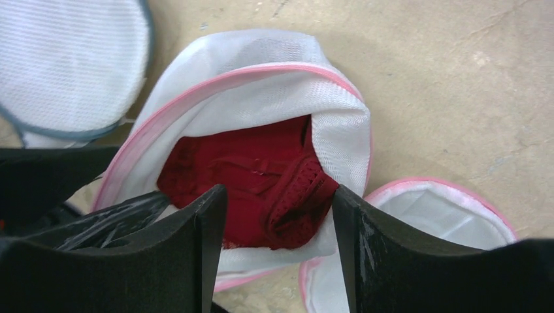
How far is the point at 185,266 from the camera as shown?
86 mm

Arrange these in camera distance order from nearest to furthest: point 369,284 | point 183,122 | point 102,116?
point 369,284 < point 183,122 < point 102,116

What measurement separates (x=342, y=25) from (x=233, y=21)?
91 millimetres

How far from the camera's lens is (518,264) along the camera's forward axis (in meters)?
0.037

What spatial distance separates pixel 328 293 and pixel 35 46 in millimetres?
322

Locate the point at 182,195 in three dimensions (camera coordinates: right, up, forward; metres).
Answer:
(-0.074, -0.025, 0.210)

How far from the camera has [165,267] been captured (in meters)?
0.072

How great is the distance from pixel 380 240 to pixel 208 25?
235mm

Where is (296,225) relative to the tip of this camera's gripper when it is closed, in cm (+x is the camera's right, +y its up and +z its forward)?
(0.9, -2.0, 0.3)

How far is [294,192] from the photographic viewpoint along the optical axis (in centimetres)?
14.8

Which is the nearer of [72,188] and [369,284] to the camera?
[369,284]

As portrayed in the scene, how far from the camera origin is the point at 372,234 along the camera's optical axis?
8.6cm

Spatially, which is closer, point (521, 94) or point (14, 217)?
point (14, 217)

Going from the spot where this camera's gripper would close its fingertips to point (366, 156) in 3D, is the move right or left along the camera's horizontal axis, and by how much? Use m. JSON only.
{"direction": "right", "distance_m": 0.048}

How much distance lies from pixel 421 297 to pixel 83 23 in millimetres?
303

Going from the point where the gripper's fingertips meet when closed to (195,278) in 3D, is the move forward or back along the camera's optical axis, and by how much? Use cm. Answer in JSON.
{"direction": "back", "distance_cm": 5.5}

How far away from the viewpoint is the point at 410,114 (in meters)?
0.215

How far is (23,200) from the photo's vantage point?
171 mm

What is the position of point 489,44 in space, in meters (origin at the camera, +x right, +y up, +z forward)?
(0.146, 0.082, 0.197)

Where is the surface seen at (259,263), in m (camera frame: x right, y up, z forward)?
(-0.014, -0.062, 0.173)

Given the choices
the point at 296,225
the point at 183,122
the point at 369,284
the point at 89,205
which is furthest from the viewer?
the point at 89,205

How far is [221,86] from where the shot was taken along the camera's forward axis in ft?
0.532

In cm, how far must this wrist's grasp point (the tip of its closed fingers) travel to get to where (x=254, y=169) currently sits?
5.1

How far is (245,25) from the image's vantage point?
23.7cm

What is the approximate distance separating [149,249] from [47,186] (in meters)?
0.160

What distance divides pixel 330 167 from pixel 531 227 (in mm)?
169

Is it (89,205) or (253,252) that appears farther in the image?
(89,205)
